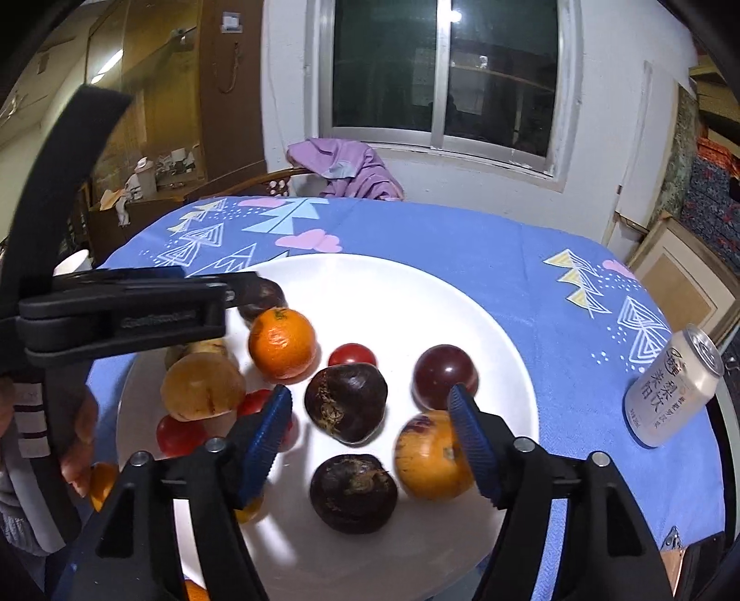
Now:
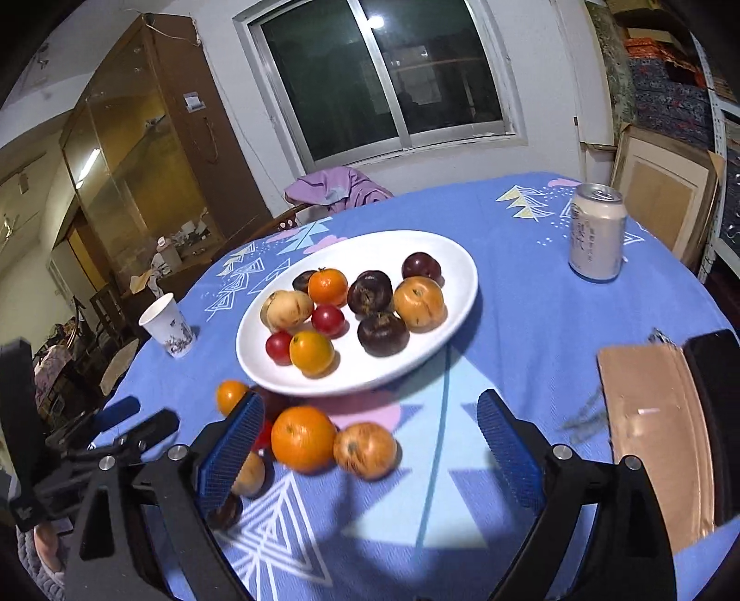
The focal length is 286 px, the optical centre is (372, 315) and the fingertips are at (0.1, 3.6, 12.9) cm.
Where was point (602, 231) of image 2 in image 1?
[687, 403]
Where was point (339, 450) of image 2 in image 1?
out of view
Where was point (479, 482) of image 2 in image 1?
out of view
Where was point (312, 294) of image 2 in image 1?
[253, 355]
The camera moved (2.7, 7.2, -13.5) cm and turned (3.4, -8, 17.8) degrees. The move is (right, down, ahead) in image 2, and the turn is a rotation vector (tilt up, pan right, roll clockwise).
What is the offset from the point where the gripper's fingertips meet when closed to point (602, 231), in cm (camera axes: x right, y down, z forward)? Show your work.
Same point in image 1: (687, 403)
Lens distortion: too large to triangulate
Depth ≈ 19.4 cm
Right of the camera ≈ 21.7 cm
Down from the camera ≈ -7.9 cm
Offset = (right, down, depth) − fingertips = (21.7, -7.9, 19.4) − (0.1, 3.6, 12.9) = (21.6, -11.5, 6.5) cm
Between the fingers? no
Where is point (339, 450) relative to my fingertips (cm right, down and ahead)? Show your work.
Same point in image 1: out of view, so can't triangulate
Depth ≈ 16.7 cm
Right of the camera ≈ -2.1 cm
Down from the camera ≈ 8.7 cm
Offset = (right, down, depth) − fingertips = (-2.1, 8.7, 16.7) − (0.1, 3.6, 12.9) = (-2.2, 5.1, 3.8) cm
Between the fingers? no
